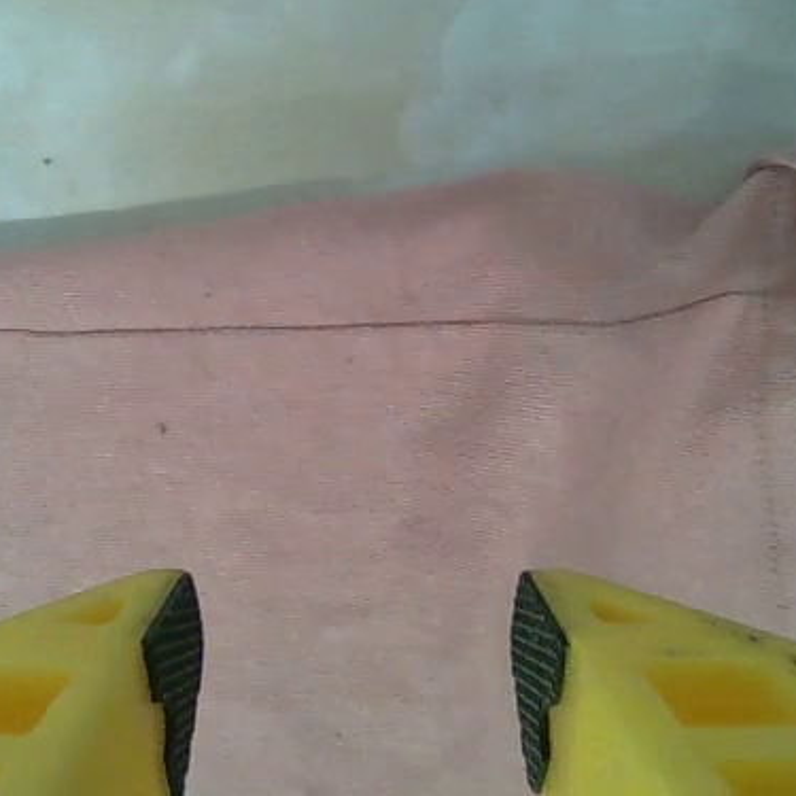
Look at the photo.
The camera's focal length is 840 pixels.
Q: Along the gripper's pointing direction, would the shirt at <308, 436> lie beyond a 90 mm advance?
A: nope
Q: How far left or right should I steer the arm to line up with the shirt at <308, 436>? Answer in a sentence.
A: The lateral shift required before the jaws line up with the shirt at <308, 436> is 8 mm left.
